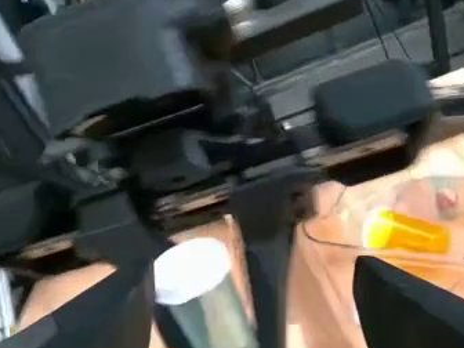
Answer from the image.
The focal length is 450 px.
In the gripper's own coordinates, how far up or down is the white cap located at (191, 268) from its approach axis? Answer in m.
0.024 m down.
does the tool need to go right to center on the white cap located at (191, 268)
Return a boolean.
false
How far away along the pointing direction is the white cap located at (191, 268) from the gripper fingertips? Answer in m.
Approximately 0.044 m.
